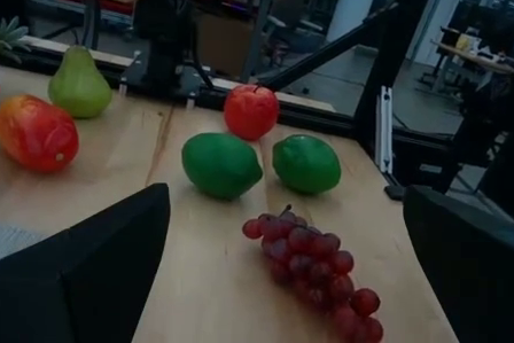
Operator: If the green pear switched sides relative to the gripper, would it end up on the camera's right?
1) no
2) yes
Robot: 2)
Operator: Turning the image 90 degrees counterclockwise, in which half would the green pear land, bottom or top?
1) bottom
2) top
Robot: 1)
